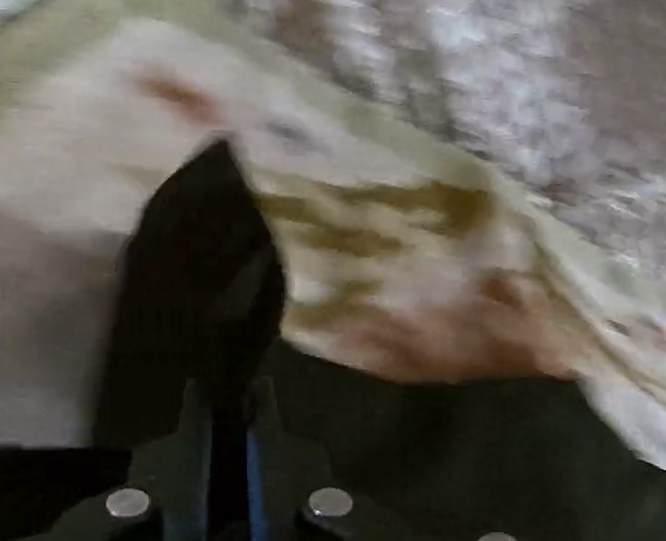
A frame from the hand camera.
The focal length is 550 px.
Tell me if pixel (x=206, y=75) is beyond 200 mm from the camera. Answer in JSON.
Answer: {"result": true}
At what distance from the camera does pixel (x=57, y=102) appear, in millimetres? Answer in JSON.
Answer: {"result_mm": 216}
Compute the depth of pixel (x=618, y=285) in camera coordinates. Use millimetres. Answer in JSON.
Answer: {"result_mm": 525}
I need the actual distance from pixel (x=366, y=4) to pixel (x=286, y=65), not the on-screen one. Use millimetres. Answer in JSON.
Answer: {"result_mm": 101}
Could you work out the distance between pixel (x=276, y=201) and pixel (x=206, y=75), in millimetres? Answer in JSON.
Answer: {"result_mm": 111}
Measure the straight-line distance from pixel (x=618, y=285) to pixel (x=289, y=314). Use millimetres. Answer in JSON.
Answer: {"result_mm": 432}
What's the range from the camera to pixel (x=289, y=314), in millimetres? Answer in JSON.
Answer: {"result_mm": 240}
